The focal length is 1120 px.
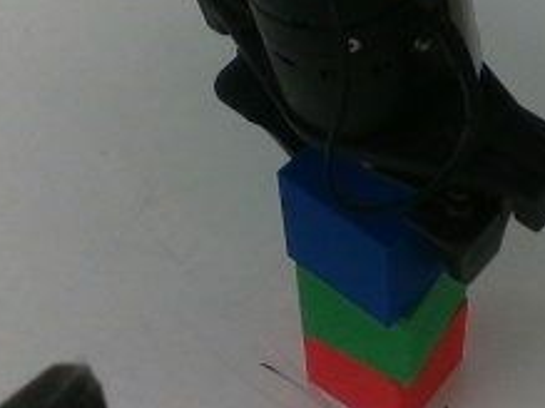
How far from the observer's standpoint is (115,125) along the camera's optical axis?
23.55 inches

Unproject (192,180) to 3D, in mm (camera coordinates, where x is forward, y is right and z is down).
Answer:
(573, -40, -12)

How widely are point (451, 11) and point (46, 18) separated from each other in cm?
40.7

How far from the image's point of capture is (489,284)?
0.526 meters

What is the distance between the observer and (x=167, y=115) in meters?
0.600

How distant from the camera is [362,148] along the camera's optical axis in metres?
0.321

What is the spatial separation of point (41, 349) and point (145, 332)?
4.6 cm

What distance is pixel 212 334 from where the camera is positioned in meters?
0.519

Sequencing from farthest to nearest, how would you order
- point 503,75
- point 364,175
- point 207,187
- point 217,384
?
point 503,75
point 207,187
point 217,384
point 364,175

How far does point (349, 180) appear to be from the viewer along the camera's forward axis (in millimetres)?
360

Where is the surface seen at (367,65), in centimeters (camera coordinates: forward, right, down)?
(28.6, 2.4, -3.5)

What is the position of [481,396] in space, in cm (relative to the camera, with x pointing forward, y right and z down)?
(49.1, 9.1, 8.5)

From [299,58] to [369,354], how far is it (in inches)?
7.04

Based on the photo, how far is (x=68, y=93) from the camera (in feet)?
2.014

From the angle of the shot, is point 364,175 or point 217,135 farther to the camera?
point 217,135

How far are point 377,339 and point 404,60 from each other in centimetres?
16.4

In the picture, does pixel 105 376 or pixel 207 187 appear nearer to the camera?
pixel 105 376

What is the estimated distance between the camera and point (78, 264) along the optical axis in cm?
54.7

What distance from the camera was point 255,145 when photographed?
58.5 cm

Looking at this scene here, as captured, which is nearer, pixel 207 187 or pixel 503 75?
pixel 207 187

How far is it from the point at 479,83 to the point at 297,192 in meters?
0.092

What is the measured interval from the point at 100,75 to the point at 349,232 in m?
0.288

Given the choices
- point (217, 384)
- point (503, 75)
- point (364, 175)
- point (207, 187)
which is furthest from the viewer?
point (503, 75)
